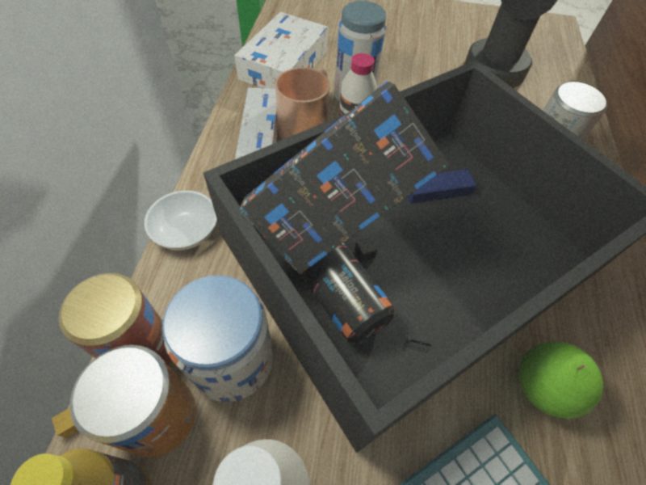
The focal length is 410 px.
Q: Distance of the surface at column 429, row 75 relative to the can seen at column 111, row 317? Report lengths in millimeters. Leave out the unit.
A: 651
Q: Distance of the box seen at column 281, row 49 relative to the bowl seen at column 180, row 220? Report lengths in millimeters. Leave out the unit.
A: 345
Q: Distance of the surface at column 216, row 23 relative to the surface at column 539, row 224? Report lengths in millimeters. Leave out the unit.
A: 2014
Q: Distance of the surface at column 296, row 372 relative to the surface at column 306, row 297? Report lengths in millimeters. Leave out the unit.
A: 88
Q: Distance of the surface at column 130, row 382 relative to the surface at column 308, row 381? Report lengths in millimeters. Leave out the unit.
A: 181
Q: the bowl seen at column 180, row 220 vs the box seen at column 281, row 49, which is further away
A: box
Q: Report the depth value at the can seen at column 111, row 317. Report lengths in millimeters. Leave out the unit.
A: 340
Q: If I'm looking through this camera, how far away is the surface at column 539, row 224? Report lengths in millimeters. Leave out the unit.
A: 562
